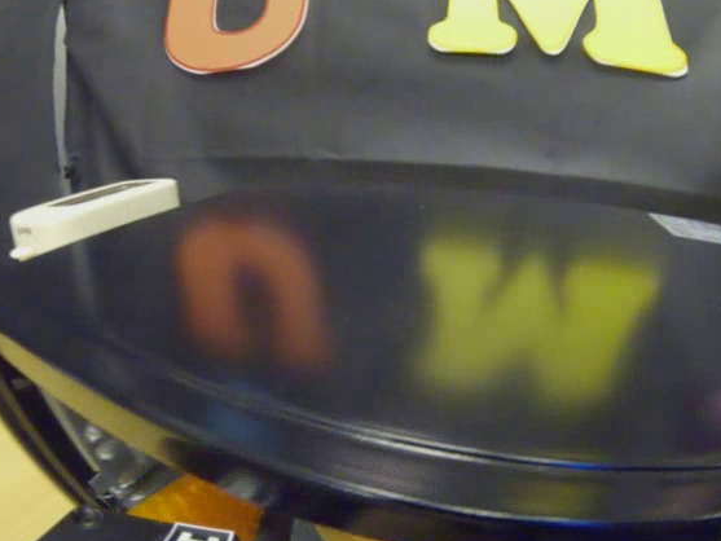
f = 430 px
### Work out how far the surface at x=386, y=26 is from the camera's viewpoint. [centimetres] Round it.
50 cm

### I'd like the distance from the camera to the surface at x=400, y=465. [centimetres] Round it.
6 cm

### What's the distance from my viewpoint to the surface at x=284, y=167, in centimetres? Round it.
58 cm

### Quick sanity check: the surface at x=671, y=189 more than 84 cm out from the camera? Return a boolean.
false

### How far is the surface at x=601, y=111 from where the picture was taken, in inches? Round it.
17 in

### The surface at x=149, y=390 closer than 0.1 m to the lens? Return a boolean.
true

